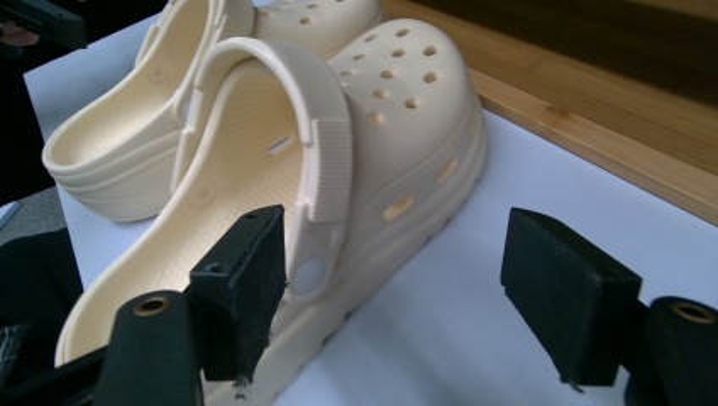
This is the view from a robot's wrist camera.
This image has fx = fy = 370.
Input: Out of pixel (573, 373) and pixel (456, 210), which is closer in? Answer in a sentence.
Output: The nearer one is pixel (573, 373).
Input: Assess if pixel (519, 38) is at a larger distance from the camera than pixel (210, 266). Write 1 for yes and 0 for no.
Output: 1
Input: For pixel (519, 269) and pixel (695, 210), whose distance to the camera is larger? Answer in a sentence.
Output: Pixel (695, 210) is the more distant one.
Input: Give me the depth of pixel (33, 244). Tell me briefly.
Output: 34.3 cm from the camera.
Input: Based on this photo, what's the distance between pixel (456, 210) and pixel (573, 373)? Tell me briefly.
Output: approx 13.7 cm
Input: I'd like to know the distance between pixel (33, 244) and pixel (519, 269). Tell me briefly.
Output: Approximately 42.8 cm.
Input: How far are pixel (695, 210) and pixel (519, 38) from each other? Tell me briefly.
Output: Close to 18.0 cm.
